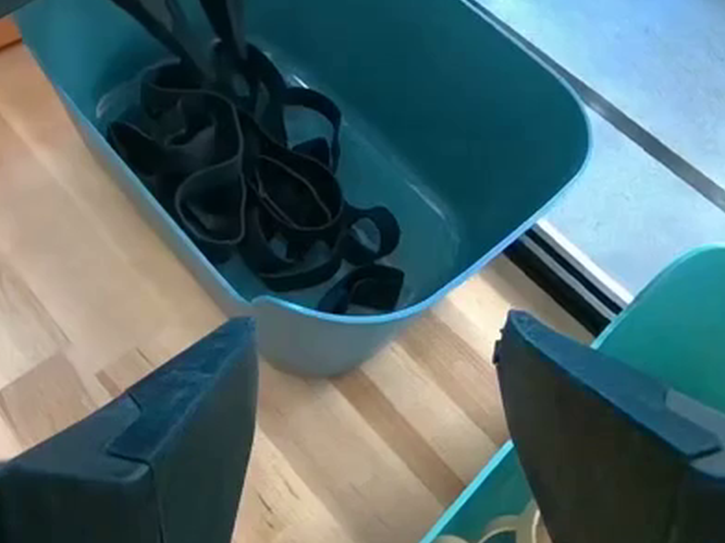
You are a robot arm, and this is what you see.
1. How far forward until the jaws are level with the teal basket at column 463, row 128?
10.0 in
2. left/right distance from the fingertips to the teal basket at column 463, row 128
2.6 in right
